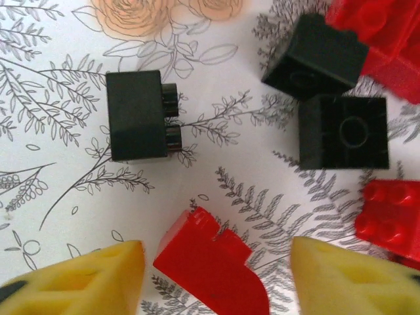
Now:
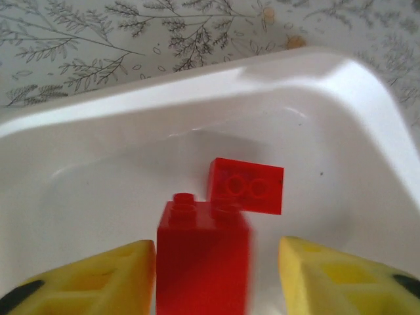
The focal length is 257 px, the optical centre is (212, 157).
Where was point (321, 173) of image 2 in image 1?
out of view
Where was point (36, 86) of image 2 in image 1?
out of view
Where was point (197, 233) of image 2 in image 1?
moved
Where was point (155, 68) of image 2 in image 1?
out of view
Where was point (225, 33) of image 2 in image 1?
out of view
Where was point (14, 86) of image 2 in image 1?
out of view
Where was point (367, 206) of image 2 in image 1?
out of view
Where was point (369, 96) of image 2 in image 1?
out of view
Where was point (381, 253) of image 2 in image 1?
out of view
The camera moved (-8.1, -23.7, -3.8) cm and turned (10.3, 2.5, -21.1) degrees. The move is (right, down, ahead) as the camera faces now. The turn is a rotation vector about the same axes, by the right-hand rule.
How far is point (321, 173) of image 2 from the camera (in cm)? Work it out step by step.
Same point in image 1: out of view, so can't triangulate
Depth by eye ≈ 20.4 cm
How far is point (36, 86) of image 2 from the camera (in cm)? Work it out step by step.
Same point in image 1: out of view, so can't triangulate
Depth by eye ≈ 17.5 cm
